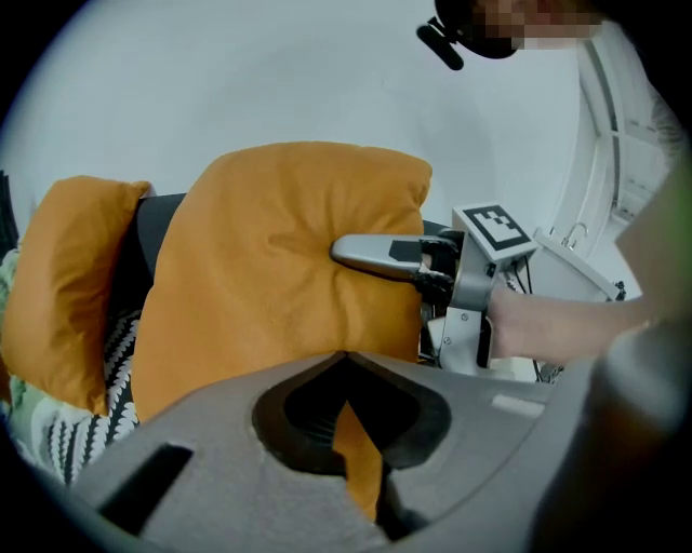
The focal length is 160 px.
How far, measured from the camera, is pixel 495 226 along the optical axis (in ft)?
0.352

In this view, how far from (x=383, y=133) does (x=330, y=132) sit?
12.1 centimetres

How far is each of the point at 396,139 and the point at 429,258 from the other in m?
0.358

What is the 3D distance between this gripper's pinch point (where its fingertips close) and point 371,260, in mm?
69

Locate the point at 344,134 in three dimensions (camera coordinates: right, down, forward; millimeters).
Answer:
(-5, -306, 290)

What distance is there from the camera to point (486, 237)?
10.4 centimetres

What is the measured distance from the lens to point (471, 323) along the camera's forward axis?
0.342ft

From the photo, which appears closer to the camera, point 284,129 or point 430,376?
point 430,376

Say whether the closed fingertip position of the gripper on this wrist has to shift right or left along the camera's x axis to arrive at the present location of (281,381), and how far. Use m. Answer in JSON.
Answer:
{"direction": "left", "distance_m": 0.039}

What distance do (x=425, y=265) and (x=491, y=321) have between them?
6.9 cm

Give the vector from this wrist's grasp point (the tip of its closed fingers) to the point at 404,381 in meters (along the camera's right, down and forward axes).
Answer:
(0.019, -0.003, -0.043)

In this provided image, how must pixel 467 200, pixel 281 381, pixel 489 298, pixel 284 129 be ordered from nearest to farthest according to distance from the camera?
1. pixel 281 381
2. pixel 489 298
3. pixel 284 129
4. pixel 467 200

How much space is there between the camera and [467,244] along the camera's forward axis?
11.1 cm

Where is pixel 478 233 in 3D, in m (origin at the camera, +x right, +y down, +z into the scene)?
(0.105, -0.033, 0.107)

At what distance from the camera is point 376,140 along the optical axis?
30.4 centimetres

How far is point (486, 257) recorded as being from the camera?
0.336ft

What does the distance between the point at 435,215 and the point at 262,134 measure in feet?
1.576

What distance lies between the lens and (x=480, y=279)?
9.7 centimetres

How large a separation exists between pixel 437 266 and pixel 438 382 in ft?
0.281

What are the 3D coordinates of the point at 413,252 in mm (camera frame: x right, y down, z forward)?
(52, -18, 122)

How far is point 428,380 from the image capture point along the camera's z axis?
0.065m

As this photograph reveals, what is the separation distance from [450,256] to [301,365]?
134mm

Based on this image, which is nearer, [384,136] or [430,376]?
[430,376]

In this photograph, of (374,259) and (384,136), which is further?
(384,136)

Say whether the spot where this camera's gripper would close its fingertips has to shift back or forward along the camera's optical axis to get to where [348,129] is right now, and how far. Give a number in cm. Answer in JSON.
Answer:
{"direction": "forward", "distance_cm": 17.5}

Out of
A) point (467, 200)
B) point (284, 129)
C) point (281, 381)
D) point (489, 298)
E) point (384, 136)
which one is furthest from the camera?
point (467, 200)

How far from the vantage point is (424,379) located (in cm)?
6.6
